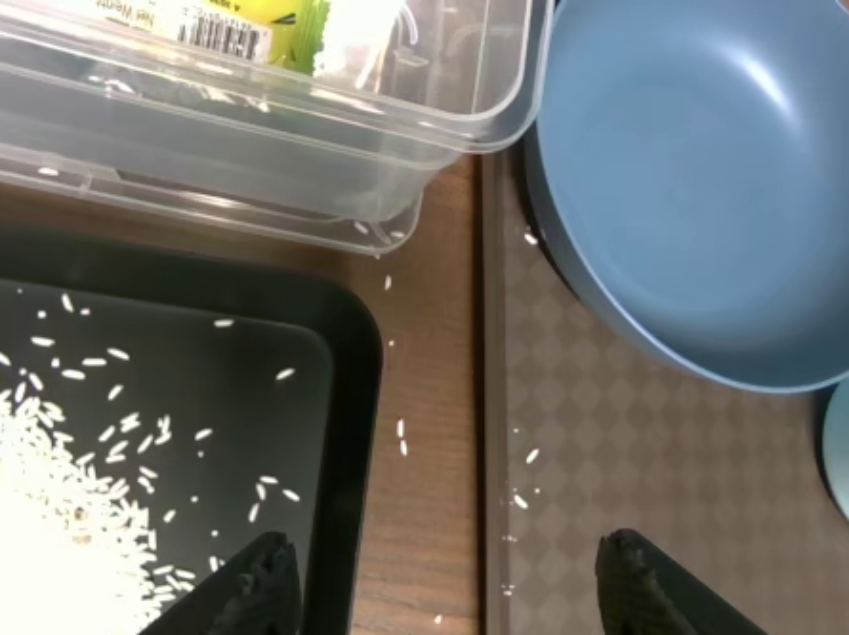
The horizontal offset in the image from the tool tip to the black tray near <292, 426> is 0.055 m to the left.
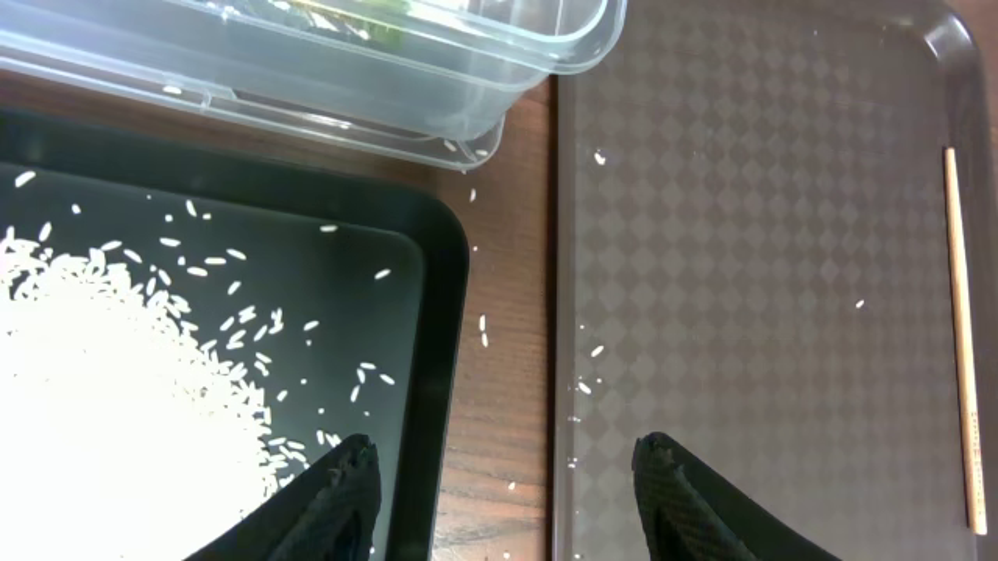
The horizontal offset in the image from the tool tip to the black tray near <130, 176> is 0.139 m to the left.
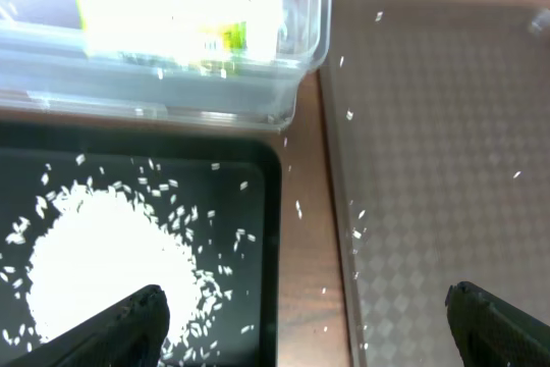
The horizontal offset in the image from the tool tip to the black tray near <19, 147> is 0.223 m to the left.
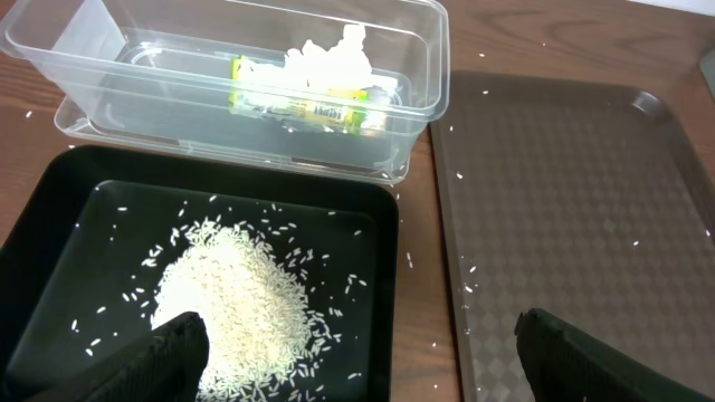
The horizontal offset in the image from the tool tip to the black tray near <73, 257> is 0.227 m to the left.
